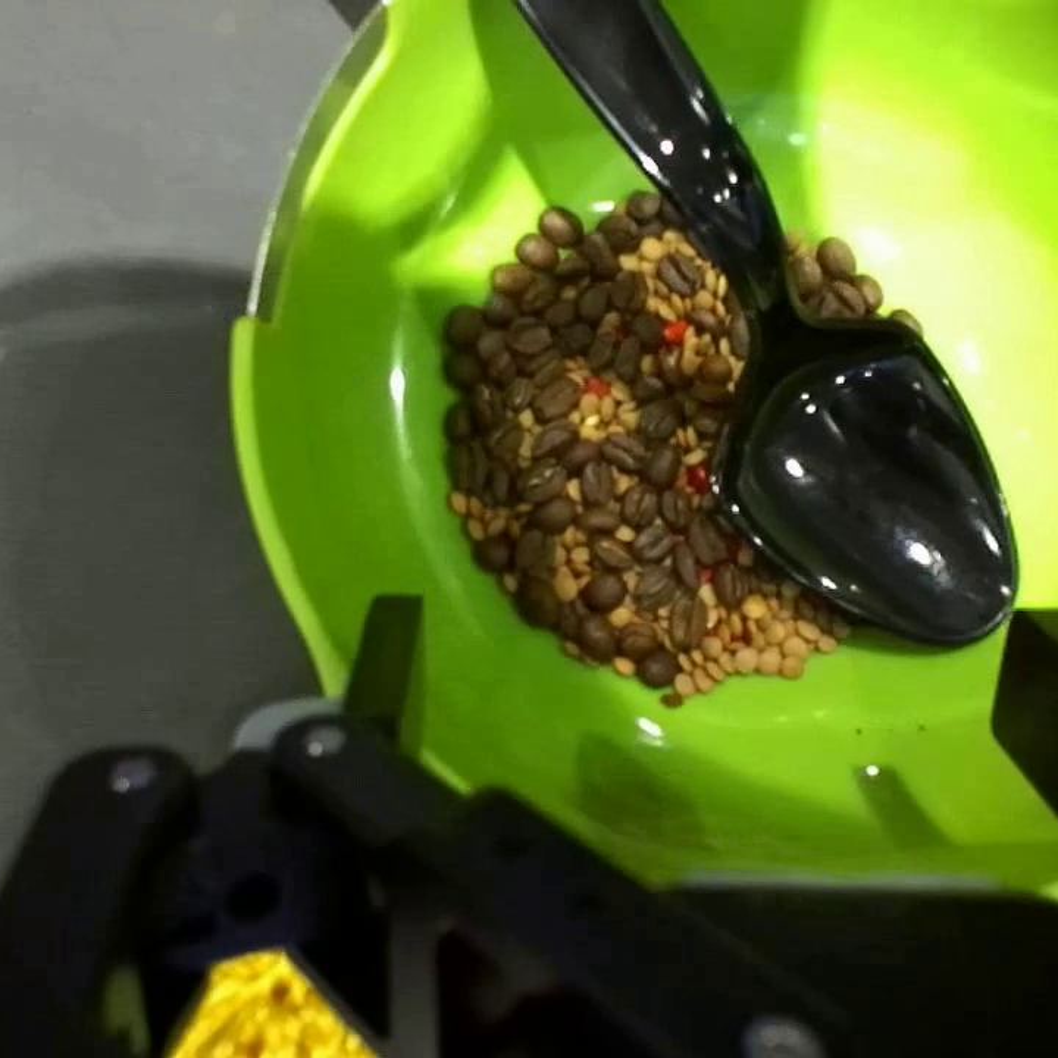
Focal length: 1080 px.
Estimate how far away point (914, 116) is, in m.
0.245
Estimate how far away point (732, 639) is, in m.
0.248
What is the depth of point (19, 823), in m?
0.235
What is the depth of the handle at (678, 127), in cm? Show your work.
True span ~ 2.0 cm
Opposite edges: (635, 160), (716, 99)
Apparent span = sqrt((716 - 635)**2 + (160 - 99)**2) = 101 px
Depth = focal length * true span / apparent span = 1080 * 2.0 / 101 = 21.4 cm
